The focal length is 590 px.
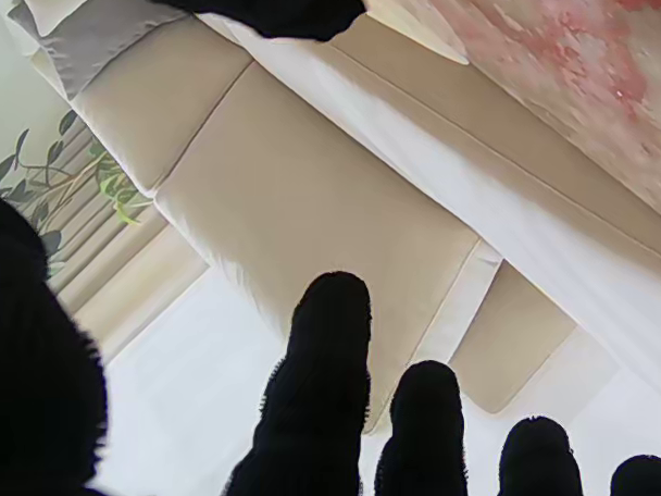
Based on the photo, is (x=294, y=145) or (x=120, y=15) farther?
(x=120, y=15)

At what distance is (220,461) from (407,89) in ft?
1.449

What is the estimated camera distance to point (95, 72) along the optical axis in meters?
0.853

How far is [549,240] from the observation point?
21.73 inches

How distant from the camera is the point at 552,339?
20.88 inches

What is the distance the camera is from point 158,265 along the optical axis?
713mm

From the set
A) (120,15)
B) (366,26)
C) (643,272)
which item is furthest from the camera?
(120,15)

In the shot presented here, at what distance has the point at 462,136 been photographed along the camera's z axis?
62.0 centimetres

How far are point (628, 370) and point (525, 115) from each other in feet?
0.903

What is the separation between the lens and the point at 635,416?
487mm

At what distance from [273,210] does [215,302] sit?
0.393ft

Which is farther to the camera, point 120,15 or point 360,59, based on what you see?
point 120,15

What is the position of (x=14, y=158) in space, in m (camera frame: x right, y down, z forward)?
(-0.430, -0.123, 0.861)

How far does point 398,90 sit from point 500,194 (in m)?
0.175

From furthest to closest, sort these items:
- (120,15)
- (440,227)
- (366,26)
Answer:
(120,15) → (366,26) → (440,227)

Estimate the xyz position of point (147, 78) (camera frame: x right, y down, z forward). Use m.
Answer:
(-0.240, -0.225, 0.816)

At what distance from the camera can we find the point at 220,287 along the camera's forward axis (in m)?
0.672

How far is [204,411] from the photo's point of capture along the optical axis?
0.630 metres

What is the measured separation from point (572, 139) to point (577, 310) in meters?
0.164

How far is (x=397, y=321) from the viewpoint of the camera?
1.923 feet

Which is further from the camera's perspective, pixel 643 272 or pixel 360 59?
pixel 360 59

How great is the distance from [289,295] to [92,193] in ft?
1.048

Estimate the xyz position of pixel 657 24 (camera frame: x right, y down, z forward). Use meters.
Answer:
(0.175, -0.120, 0.301)
